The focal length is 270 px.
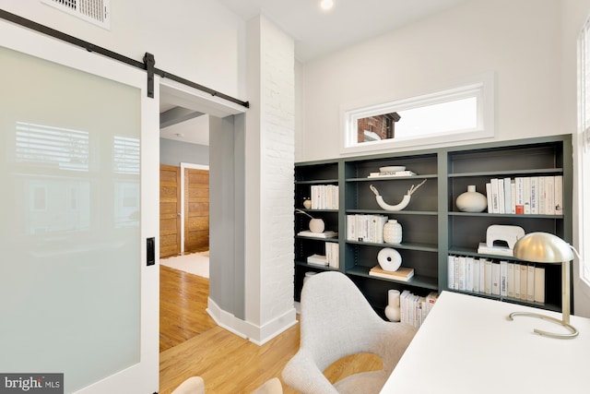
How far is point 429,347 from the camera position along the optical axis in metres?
1.07

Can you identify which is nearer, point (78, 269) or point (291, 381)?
point (291, 381)

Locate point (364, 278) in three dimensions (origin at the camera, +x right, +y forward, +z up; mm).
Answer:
(735, 2830, -857)

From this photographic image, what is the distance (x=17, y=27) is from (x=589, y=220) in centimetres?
321

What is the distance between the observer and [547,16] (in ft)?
6.56

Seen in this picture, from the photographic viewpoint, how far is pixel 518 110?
2107 millimetres

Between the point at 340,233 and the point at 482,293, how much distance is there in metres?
1.23

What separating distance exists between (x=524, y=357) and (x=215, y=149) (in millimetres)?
2772

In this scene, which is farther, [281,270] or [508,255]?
[281,270]

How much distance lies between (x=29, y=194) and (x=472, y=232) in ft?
9.91

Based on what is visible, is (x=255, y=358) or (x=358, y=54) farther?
(x=358, y=54)

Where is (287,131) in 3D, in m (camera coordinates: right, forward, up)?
(-0.08, 2.72, 0.67)

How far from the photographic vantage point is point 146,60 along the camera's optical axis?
69.7 inches

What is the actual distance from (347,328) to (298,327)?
1481mm

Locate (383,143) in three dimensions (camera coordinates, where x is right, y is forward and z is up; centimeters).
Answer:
(89, 271, 54)

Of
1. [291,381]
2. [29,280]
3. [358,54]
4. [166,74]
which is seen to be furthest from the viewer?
[358,54]

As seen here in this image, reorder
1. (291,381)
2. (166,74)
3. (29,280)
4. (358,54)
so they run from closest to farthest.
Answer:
(291,381), (29,280), (166,74), (358,54)

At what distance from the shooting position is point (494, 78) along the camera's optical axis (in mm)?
2191

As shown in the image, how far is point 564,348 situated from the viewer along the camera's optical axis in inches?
41.8

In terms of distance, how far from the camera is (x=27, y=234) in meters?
1.33

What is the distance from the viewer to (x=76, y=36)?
1.51 m

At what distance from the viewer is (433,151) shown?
2.23 meters

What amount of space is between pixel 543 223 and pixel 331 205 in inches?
66.4
